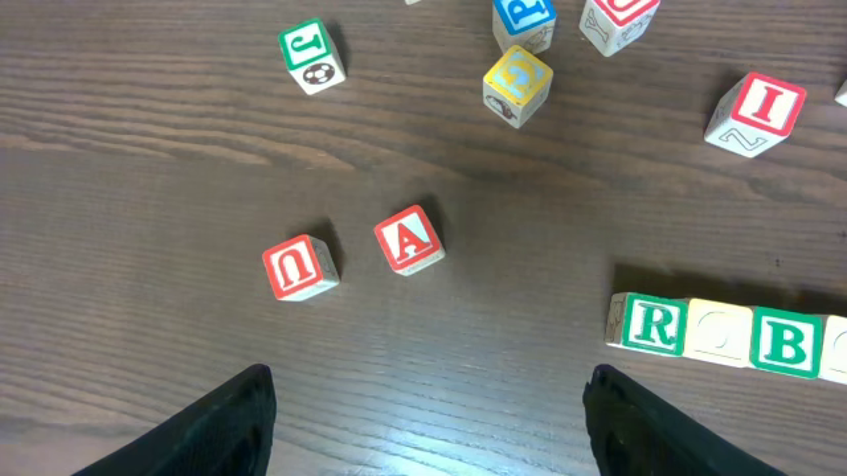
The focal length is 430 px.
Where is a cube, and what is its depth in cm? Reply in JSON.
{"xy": [310, 52], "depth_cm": 27.2}
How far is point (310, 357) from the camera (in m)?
0.269
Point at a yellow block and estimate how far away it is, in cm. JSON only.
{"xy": [519, 74], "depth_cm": 24.9}
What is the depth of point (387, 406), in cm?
25.8
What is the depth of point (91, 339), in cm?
29.3
